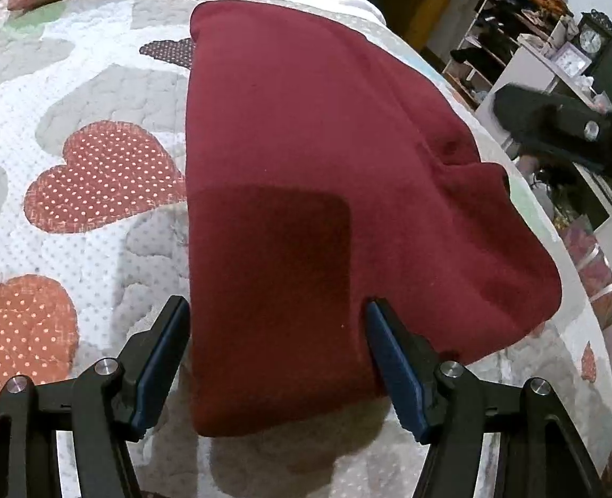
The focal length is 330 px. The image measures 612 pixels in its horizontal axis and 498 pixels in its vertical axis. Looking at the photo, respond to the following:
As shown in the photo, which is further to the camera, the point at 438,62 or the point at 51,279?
the point at 438,62

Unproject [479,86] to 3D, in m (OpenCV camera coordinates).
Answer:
(1.224, -1.074, 1.812)

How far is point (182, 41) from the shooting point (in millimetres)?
258

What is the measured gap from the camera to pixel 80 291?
0.12 metres

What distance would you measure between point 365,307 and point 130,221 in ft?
0.38

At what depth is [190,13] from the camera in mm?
295

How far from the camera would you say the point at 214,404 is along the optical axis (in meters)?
0.09

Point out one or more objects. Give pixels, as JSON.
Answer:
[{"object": "dark red garment", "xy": [308, 176]}]

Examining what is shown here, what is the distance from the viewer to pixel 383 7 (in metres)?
2.34

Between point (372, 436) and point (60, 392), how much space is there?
0.413 ft

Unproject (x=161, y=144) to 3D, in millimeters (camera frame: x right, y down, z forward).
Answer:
(-87, -63, 177)

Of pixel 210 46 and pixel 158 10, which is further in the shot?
pixel 158 10

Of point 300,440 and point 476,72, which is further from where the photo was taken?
point 476,72

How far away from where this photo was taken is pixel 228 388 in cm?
9.4

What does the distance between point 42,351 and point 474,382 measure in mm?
149

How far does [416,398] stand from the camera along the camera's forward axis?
72mm

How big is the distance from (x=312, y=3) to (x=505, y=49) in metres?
1.71

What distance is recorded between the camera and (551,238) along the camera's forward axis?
29.5cm
